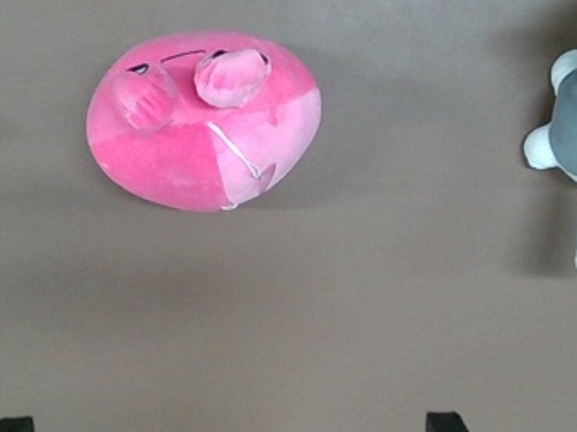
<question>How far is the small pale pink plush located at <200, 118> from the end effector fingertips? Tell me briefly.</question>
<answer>Something like 33.0 centimeters.</answer>
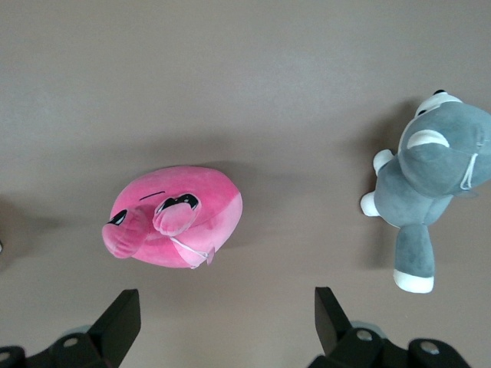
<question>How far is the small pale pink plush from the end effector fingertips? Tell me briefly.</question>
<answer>Something like 16.2 centimeters.</answer>
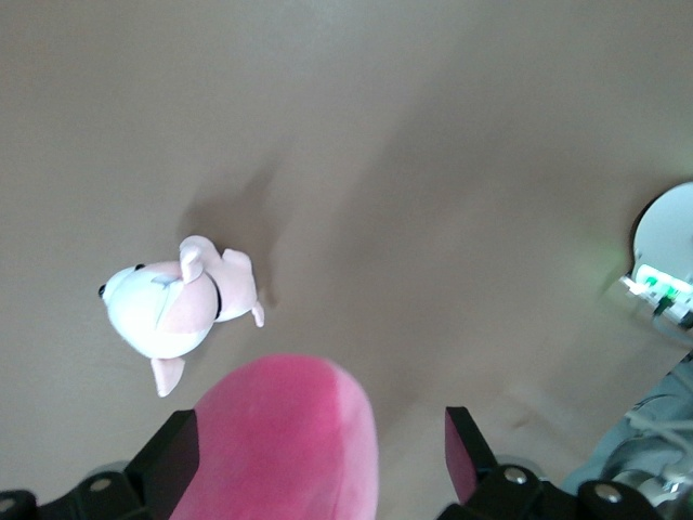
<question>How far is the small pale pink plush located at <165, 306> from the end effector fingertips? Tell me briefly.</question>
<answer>Something like 30.3 centimeters.</answer>
